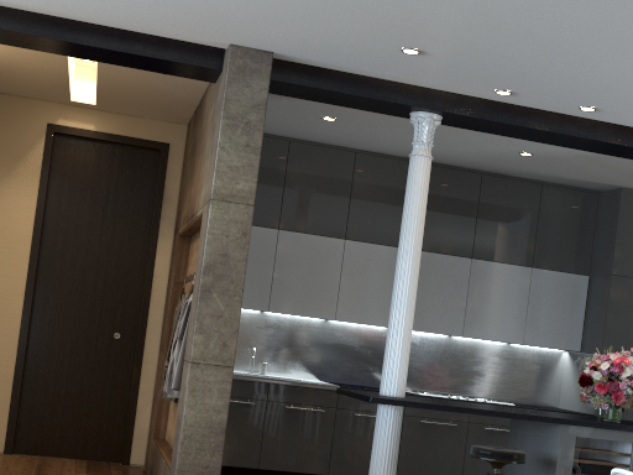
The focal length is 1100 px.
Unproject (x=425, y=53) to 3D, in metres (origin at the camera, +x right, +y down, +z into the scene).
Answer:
(0.65, -1.07, 6.53)

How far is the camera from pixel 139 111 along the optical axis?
9491 millimetres

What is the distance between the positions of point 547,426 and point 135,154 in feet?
14.4

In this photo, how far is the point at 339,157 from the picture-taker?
9785 mm

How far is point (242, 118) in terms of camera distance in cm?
690

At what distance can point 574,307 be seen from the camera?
10141 millimetres

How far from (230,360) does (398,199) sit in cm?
352

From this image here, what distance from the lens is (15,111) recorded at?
9494mm

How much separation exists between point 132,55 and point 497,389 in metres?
5.02

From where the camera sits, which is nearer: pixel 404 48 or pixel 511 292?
pixel 404 48

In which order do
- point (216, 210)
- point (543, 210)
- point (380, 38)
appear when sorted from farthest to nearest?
point (543, 210)
point (216, 210)
point (380, 38)

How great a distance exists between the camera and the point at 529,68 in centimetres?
652

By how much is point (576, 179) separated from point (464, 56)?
3760 millimetres

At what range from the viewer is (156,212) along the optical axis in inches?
380

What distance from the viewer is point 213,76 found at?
7.38 m

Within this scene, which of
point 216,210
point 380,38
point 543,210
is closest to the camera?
point 380,38

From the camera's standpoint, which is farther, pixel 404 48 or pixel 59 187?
pixel 59 187

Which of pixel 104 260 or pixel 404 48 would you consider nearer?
pixel 404 48

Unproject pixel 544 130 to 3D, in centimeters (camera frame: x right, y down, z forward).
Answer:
(159, -74, 762)

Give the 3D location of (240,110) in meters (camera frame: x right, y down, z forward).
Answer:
(-0.46, -0.78, 6.90)

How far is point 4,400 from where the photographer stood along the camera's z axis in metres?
9.29

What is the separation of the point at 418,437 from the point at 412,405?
2.43 m

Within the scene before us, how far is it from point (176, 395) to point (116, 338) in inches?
90.3
